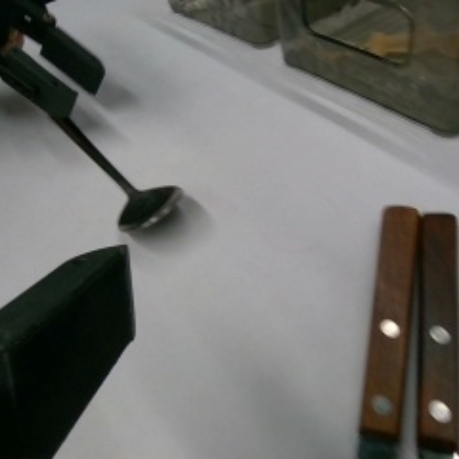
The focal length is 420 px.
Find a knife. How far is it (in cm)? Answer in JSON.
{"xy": [387, 356], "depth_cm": 14.3}
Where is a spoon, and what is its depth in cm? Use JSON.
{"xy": [152, 203], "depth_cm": 21.1}
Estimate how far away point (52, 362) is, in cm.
6.5
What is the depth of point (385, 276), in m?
0.161
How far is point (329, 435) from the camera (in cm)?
13.8
